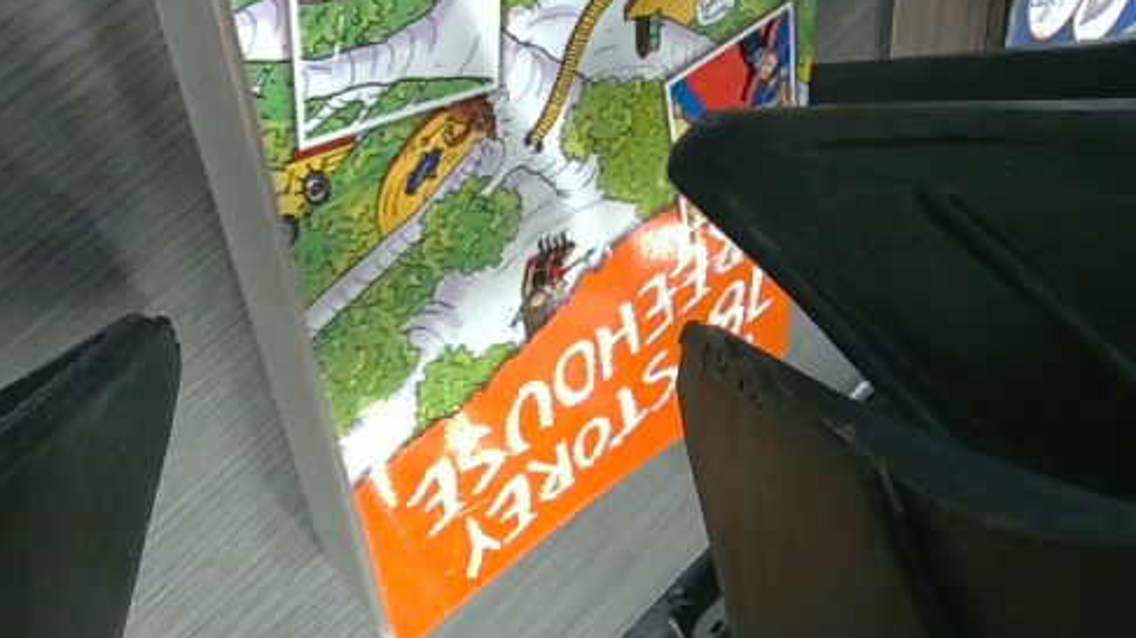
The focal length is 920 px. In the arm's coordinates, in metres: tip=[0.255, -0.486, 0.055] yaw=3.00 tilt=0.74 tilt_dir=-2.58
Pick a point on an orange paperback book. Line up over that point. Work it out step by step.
Orange paperback book: pixel (513, 120)
Going straight down, the gripper lands at: (402, 311)
Offset right in the picture ≈ 0.022 m
Offset up in the picture ≈ 0.030 m
Picture right, in the arm's axes = (cos(yaw), sin(yaw)) = (cos(3.00), sin(3.00)) = (-0.990, 0.141)
Picture up, in the arm's axes = (-sin(yaw), cos(yaw)) = (-0.141, -0.990)
Move = offset right × picture right + offset up × picture up = 0.022 × (-0.990, 0.141) + 0.030 × (-0.141, -0.990) = (-0.026, -0.027) m
Goal = tip + move = (0.255, -0.486) + (-0.026, -0.027) = (0.229, -0.513) m
Distance to move = √((-0.026)² + (-0.027)²) = 0.037 m
Lined up already (within 0.02 m)? 0.037 ≥ 0.02, so no
